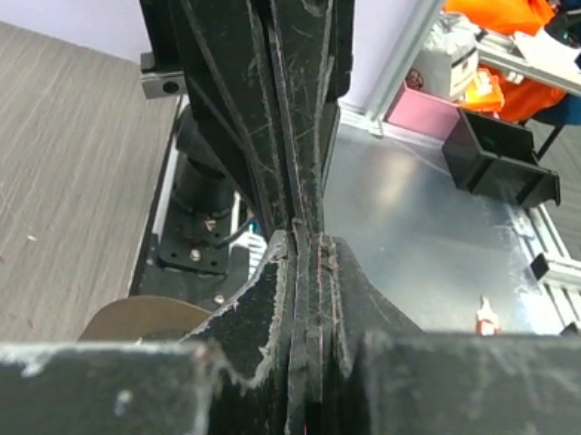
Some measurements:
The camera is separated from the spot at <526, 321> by 0.708 meters.
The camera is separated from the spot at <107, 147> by 0.674 meters.
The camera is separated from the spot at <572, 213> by 2.649 meters.
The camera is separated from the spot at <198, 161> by 0.574 meters.
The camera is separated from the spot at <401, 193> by 0.814 meters.
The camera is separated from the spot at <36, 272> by 0.528 meters.
